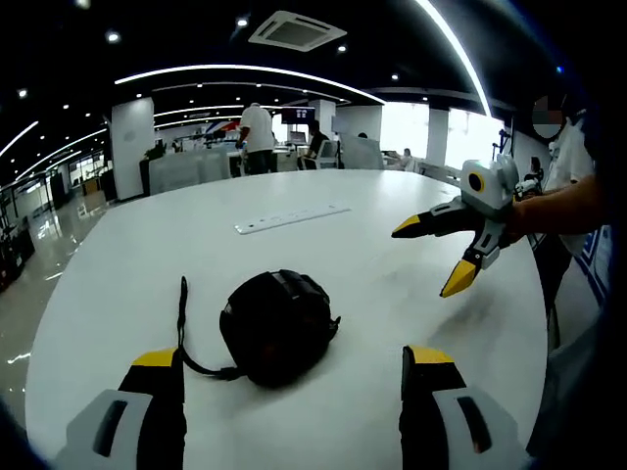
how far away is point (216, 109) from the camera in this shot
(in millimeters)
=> Depth: 4864 millimeters.
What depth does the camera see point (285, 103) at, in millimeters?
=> About 5518 millimeters.
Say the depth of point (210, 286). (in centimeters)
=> Close to 25 centimeters.
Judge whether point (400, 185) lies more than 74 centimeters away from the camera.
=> yes
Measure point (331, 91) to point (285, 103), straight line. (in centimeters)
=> approx 163 centimeters
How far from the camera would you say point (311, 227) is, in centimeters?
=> Looks like 42 centimeters.
